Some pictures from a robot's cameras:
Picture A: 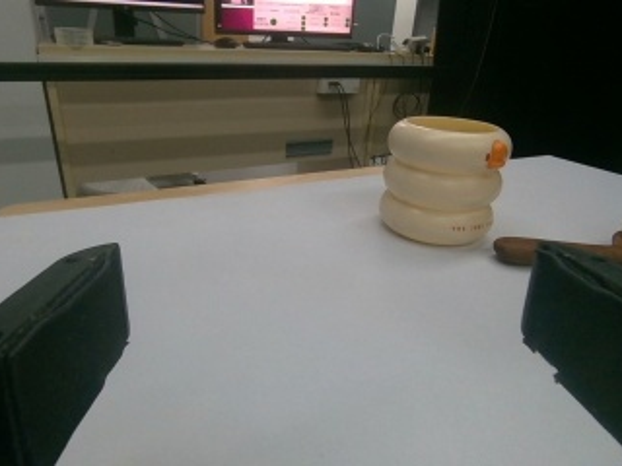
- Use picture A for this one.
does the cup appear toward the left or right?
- Right.
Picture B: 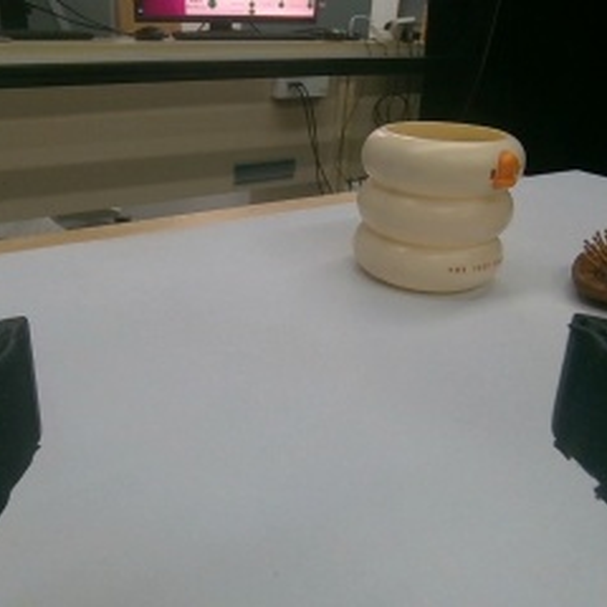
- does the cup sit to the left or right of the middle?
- Right.
